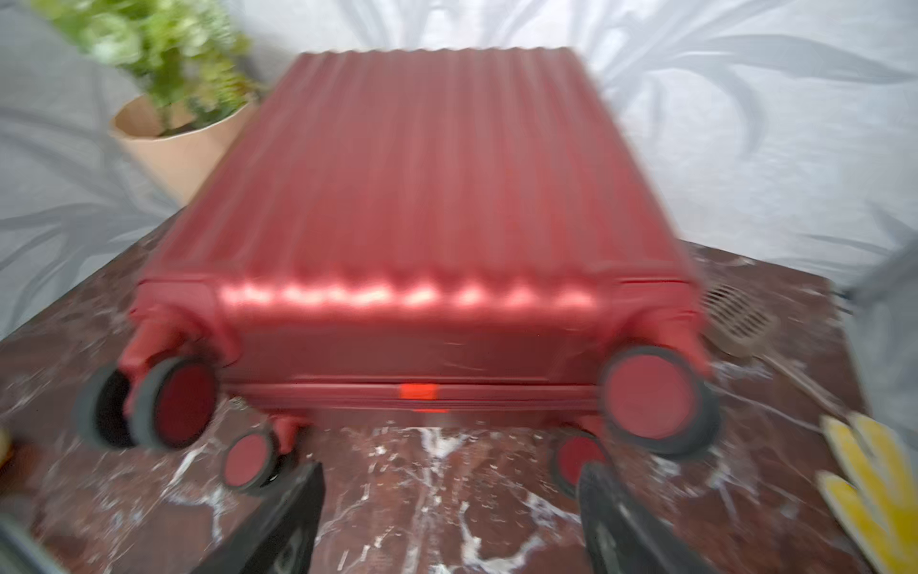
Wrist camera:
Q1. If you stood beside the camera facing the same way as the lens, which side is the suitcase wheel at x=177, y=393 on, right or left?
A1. Left

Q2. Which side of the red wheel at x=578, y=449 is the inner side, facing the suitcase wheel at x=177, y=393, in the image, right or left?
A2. Left

